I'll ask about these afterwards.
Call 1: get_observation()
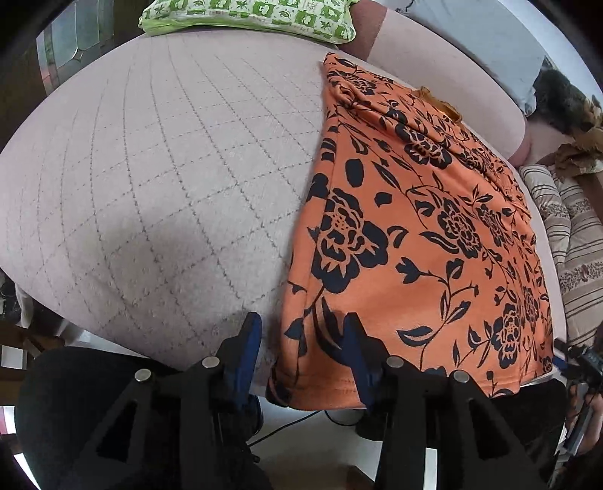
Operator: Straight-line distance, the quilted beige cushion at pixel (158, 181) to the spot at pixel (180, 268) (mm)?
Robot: 75 millimetres
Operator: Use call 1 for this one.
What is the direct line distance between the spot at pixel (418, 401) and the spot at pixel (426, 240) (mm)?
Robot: 167 millimetres
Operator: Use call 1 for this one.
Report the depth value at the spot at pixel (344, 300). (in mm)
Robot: 148 millimetres
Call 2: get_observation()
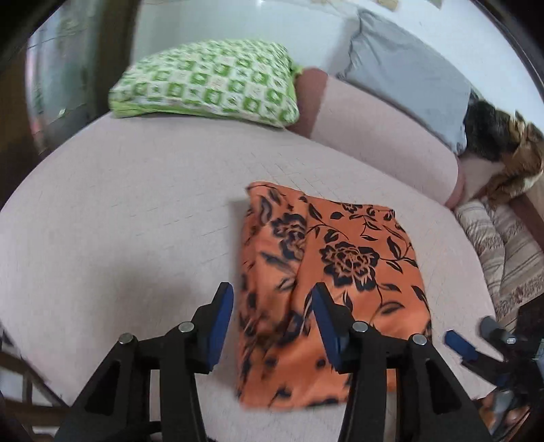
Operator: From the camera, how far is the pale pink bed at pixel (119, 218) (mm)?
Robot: 254 millimetres
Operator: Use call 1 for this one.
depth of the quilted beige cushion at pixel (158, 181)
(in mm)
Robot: 147 millimetres
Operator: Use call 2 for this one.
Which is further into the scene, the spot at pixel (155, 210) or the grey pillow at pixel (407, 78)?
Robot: the grey pillow at pixel (407, 78)
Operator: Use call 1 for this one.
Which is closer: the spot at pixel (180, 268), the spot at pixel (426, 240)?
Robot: the spot at pixel (180, 268)
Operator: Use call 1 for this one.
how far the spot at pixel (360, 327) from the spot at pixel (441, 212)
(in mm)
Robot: 186 millimetres
